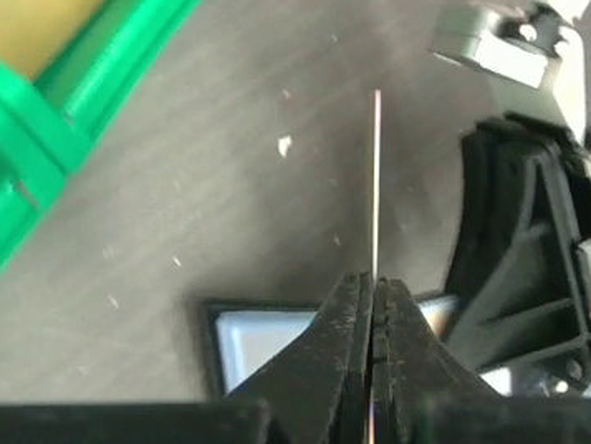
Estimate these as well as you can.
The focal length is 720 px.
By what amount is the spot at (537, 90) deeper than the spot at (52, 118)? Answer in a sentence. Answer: The spot at (537, 90) is farther by 4.3 centimeters.
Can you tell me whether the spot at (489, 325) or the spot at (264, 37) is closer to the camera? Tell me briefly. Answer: Looks like the spot at (489, 325).
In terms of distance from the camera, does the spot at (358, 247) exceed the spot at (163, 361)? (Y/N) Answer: Y
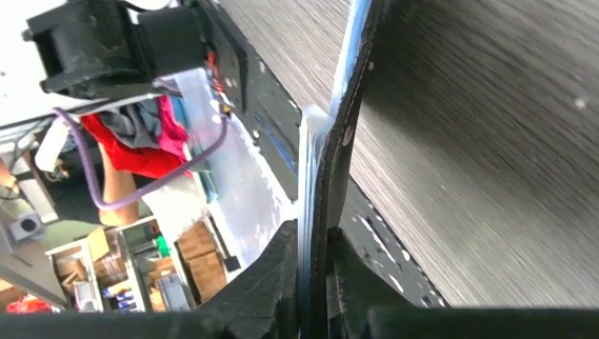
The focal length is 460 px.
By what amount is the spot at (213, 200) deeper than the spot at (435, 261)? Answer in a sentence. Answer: The spot at (213, 200) is farther by 59.8 centimeters.
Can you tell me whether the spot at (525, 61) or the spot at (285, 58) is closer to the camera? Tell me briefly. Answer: Looks like the spot at (525, 61).
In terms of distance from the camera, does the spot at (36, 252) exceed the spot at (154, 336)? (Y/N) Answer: Y
